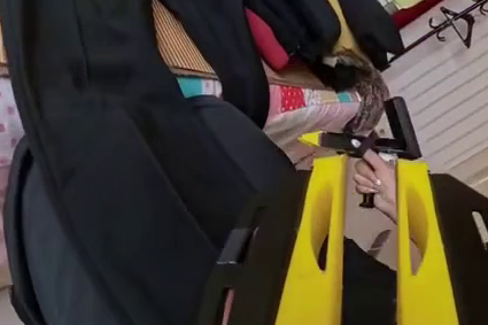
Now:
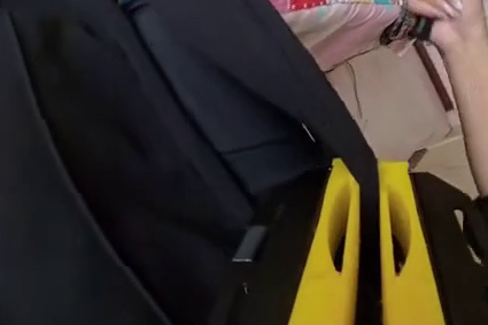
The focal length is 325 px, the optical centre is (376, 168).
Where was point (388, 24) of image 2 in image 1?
[348, 121]
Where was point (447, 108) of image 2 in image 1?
hidden
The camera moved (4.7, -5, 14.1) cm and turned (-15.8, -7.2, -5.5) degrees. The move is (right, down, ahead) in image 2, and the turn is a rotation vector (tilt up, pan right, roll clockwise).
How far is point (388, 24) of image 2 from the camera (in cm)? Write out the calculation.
Same point in image 1: (348, 121)
Lens distortion: too large to triangulate
Depth by eye: about 101.5 cm
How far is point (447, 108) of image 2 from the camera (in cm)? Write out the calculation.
Same point in image 1: hidden, so can't triangulate
Depth by eye: about 291.3 cm
